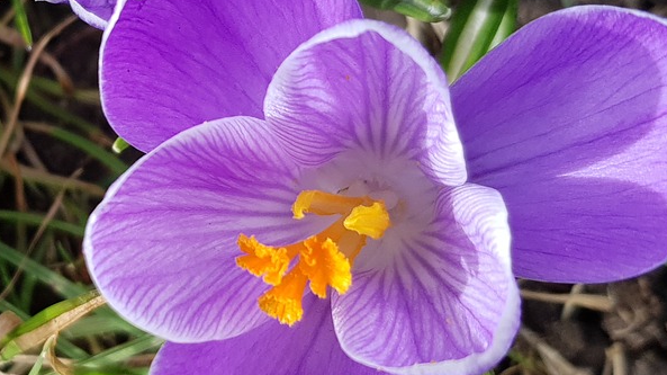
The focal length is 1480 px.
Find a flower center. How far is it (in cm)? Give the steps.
Position in the image: (314, 252)
Edges: (260, 298), (378, 198)
Size in pixels = √((378 − 260)² + (298 − 198)²) = 155 px
Physical size ≈ 1.7 cm
Distance from the camera = focal length × physical size / size in pixels = 1480 × 1.7 / 155 = 16.2 cm
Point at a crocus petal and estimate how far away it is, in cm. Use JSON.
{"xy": [602, 140], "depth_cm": 16.5}
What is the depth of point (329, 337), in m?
0.17
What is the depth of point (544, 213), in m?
0.17
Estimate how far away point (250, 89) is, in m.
0.17
